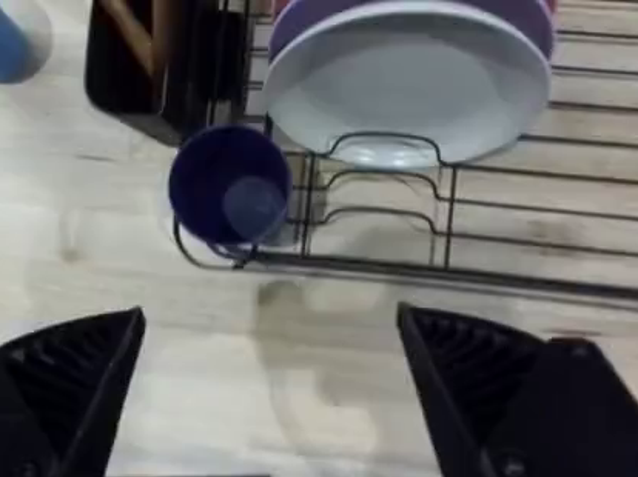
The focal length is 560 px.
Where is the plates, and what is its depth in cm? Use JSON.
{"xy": [407, 77], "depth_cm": 36.6}
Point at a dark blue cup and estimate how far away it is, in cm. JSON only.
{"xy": [230, 188], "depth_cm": 43.9}
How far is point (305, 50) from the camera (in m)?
0.344
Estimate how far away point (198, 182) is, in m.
0.381
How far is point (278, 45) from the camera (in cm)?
34.9
